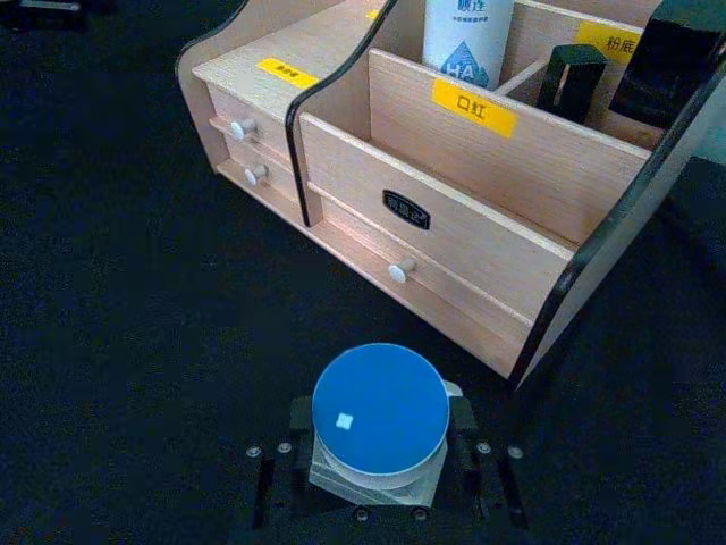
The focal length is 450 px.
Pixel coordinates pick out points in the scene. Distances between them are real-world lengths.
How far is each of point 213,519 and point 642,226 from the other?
11.82 inches

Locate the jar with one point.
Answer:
[379, 410]

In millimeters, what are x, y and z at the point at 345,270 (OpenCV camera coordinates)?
(-10, -1, 288)

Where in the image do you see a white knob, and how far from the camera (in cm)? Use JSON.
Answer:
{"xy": [396, 271], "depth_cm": 25.4}

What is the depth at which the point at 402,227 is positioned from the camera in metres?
0.235

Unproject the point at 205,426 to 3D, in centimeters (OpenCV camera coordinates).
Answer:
(-7.9, 7.9, 22.8)

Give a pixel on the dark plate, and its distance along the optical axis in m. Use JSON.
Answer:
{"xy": [407, 210], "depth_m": 0.221}

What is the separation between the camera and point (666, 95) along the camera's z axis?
18.3 cm

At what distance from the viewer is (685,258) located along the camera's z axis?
27.8cm

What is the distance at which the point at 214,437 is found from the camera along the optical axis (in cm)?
22.4

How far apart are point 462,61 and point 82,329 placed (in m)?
0.268

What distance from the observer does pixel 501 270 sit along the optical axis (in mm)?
199

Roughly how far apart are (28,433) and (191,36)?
1.545ft

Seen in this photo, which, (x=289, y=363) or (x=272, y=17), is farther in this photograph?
(x=272, y=17)

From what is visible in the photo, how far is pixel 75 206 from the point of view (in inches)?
13.53

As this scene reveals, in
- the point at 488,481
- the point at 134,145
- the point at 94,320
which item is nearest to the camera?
the point at 488,481

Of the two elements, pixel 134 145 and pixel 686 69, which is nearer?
pixel 686 69

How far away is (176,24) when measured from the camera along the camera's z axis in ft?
1.814

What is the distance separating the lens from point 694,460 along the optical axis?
20.4 cm

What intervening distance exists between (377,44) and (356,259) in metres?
0.127
